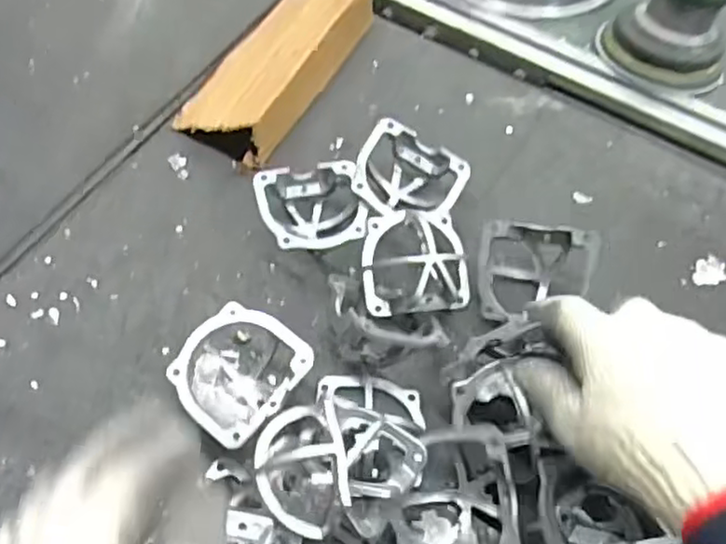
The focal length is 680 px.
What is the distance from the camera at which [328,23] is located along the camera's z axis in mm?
619

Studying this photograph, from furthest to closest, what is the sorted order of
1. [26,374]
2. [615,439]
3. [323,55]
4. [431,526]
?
1. [323,55]
2. [26,374]
3. [431,526]
4. [615,439]

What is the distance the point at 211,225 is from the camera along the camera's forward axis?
0.566m

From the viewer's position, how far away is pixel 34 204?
1.858ft

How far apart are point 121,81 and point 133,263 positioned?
204mm

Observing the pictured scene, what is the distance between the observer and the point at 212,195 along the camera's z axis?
581 millimetres

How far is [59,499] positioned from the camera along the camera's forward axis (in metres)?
0.298

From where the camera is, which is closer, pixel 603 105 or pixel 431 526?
pixel 431 526

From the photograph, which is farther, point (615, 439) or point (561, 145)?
point (561, 145)

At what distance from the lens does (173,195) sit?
22.81 inches

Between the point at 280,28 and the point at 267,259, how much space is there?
241mm

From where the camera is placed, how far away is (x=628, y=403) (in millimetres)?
359

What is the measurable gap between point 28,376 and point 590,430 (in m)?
0.391

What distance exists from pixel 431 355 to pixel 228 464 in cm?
16.5

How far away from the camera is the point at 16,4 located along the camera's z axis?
0.700 meters

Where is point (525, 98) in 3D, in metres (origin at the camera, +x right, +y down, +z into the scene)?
(0.150, -0.161, 0.647)

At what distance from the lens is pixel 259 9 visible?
2.253ft

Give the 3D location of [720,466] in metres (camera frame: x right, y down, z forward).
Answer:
(0.164, 0.090, 0.328)

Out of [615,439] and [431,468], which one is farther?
[431,468]

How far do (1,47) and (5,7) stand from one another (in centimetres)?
6.1

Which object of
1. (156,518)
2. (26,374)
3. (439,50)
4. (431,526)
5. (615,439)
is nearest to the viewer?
(156,518)

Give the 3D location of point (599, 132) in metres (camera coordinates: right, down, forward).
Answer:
(0.210, -0.124, 0.625)

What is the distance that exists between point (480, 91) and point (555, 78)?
0.072m
